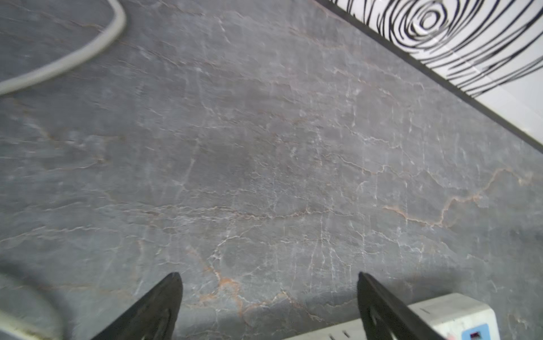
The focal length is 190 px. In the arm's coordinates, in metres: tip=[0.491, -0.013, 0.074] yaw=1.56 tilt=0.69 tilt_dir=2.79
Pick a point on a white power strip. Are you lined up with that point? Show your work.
White power strip: at (461, 318)
Where the gripper would land, going straight down: (248, 251)
Error right in the picture ≈ 0.191 m
Error up in the picture ≈ -0.060 m
Picture right, in the arm's axes = (cos(yaw), sin(yaw)) = (cos(1.56), sin(1.56)) = (0.011, 1.000)
Picture up, in the arm's axes = (-sin(yaw), cos(yaw)) = (-1.000, 0.011)
Move = error right × picture right + error up × picture up = 0.191 × (0.011, 1.000) + (-0.060) × (-1.000, 0.011) = (0.062, 0.190) m
New position = tip + move = (0.491, -0.013) + (0.062, 0.190) = (0.553, 0.177) m
Length of the move = √(0.062² + 0.190²) = 0.200 m
Lined up (within 0.02 m)? 0.200 ≥ 0.02, so no
